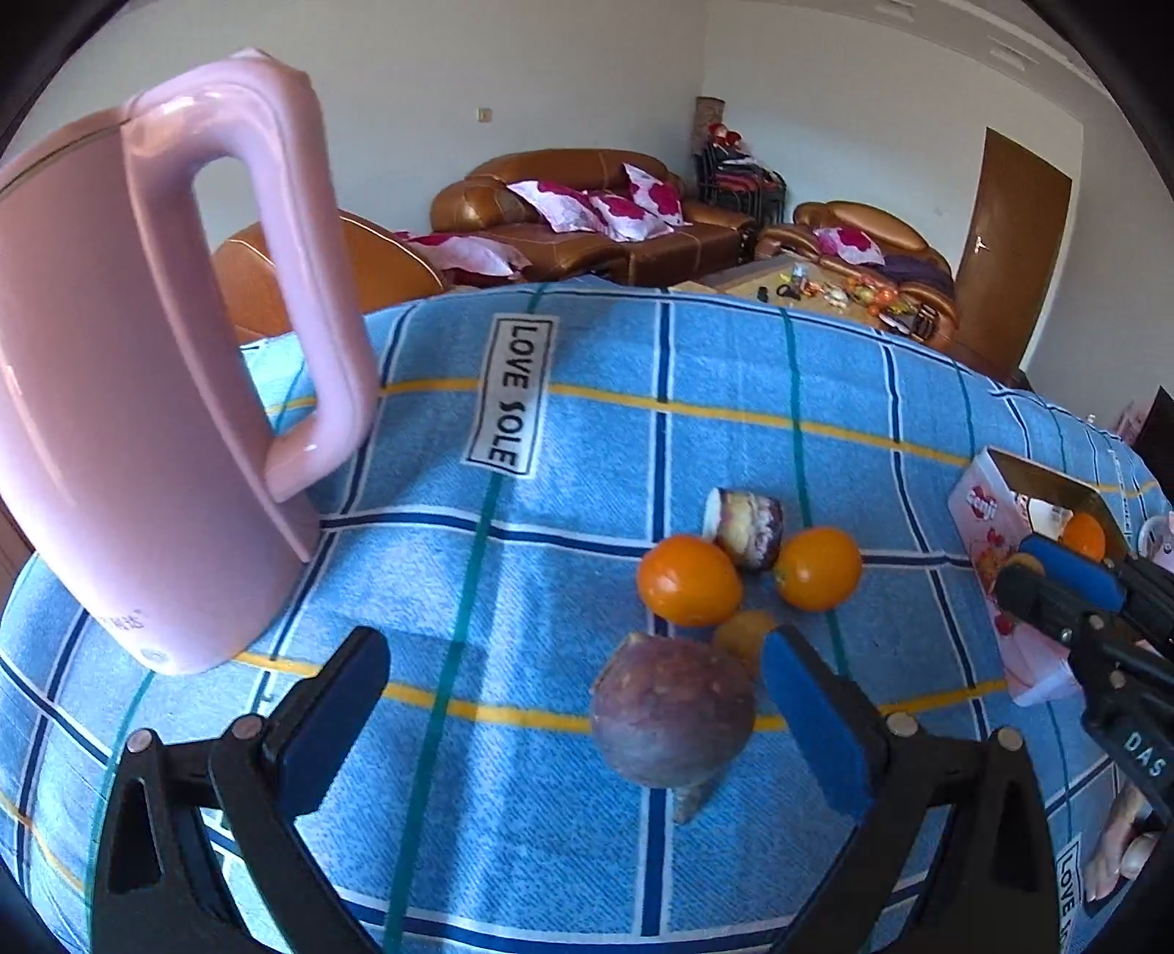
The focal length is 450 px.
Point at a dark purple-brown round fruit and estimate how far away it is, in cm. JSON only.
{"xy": [670, 704], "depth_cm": 10.8}
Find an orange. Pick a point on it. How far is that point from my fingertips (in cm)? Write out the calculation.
Where the fingertips would meet: pixel (573, 618), depth ≈ 13.1 cm
Orange: pixel (687, 577), depth ≈ 15.6 cm
Forward = object depth - fingertip depth = 15.6 - 13.1 = 2.5 cm
Right of the fingertips ≈ 4.1 cm
Down from the fingertips ≈ -0.8 cm
Distance = √(forward² + right² + down²) = √(2.5² + 4.1² + (-0.8)²) = 4.9 cm
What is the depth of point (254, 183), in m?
0.080
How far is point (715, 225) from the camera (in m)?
2.545
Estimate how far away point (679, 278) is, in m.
2.159
